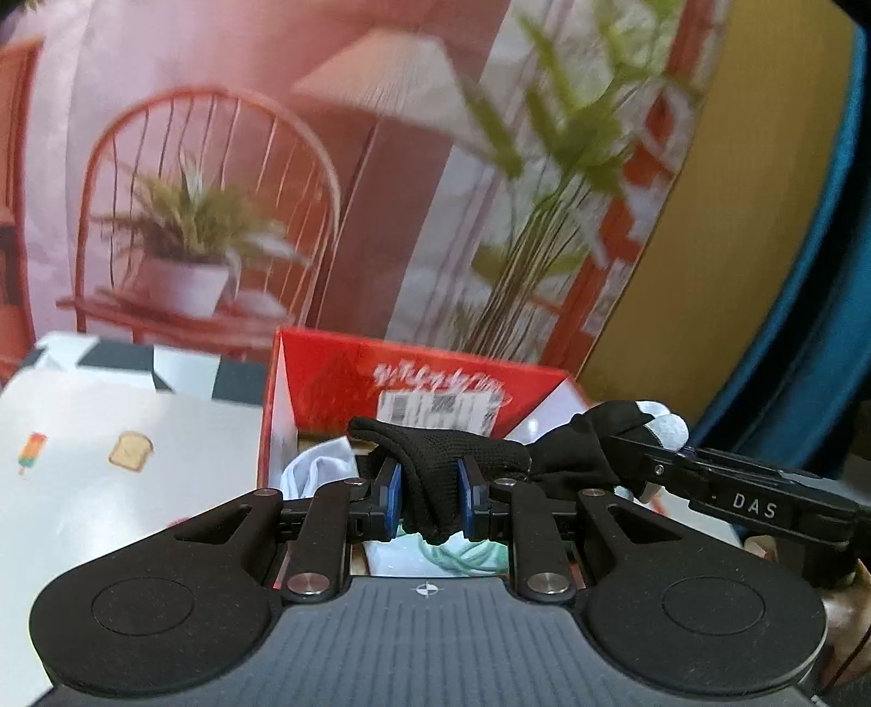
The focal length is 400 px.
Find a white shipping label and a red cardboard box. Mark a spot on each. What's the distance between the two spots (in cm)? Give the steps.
White shipping label: pixel (470, 411), depth ≈ 41.1 cm
Red cardboard box: pixel (325, 379), depth ≈ 35.1 cm
Offset across the image ≈ 13.9 cm
Depth offset = 41.1 − 35.1 = 6.0 cm
Total distance = √(offset across the image² + depth offset²) = √(13.9² + 6.0²) = 15.1 cm
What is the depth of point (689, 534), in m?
0.067
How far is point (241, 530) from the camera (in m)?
0.076
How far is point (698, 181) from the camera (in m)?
0.507
